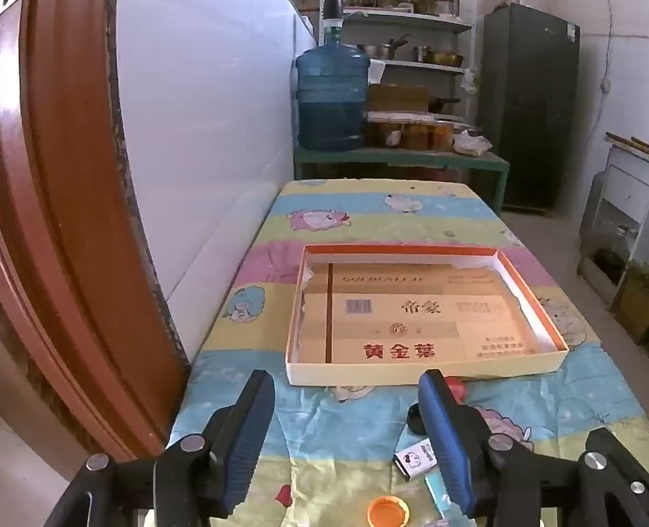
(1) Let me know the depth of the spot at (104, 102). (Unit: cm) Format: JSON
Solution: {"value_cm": 18.3}
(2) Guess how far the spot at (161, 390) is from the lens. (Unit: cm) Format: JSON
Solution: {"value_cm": 27.3}
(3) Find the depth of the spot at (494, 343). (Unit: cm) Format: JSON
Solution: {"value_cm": 34.4}
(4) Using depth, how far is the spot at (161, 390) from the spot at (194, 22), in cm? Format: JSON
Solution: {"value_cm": 38.6}
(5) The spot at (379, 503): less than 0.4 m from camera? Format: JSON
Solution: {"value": true}
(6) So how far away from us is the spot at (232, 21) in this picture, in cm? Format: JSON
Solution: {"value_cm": 40.0}
